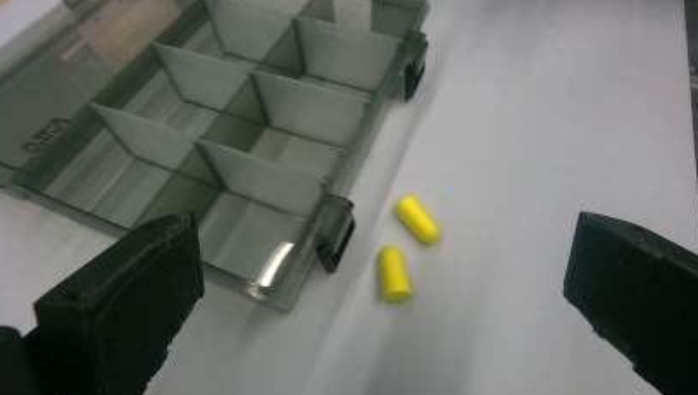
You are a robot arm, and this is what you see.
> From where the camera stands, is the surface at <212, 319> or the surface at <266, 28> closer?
The surface at <212, 319>.
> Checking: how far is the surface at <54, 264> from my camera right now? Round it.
Around 19 centimetres.
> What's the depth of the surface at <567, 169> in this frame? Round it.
Around 21 centimetres.
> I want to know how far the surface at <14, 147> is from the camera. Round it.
Around 22 centimetres.
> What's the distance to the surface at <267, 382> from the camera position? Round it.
Around 16 centimetres.
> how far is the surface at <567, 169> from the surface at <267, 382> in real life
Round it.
Around 19 centimetres.
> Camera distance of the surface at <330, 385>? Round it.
Around 16 centimetres.
